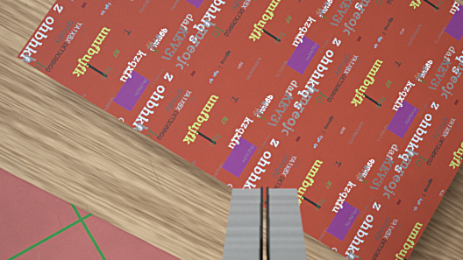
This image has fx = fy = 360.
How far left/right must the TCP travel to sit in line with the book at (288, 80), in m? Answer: right: 0.014 m
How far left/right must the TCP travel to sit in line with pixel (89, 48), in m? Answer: left: 0.096 m
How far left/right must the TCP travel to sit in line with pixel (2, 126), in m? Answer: left: 0.152 m
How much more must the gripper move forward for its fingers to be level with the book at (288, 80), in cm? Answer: around 12.0 cm
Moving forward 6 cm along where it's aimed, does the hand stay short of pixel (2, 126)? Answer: yes
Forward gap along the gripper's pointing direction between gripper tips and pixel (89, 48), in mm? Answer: around 121 mm
